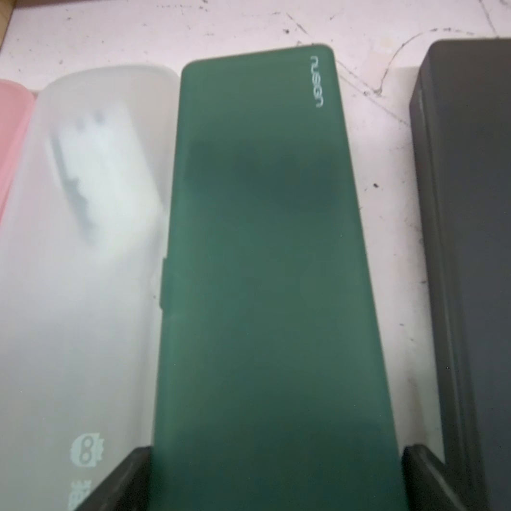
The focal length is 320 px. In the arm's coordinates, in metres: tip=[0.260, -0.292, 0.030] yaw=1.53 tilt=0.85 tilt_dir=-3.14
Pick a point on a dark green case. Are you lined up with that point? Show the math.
Dark green case: at (263, 275)
Spot straight below the gripper: (279, 464)
Gap right in the picture ≈ -0.004 m
Gap up in the picture ≈ 0.053 m
Picture right, in the arm's axes = (cos(yaw), sin(yaw)) = (cos(1.53), sin(1.53)) = (0.041, 0.999)
Picture up, in the arm's axes = (-sin(yaw), cos(yaw)) = (-0.999, 0.041)
Move = gap right × picture right + gap up × picture up = -0.004 × (0.041, 0.999) + 0.053 × (-0.999, 0.041) = (-0.053, -0.002) m
Goal = tip + move = (0.260, -0.292) + (-0.053, -0.002) = (0.207, -0.294) m
Length of the move = √((-0.053)² + (-0.002)²) = 0.053 m
Lined up (within 0.02 m)? 0.053 ≥ 0.02, so no
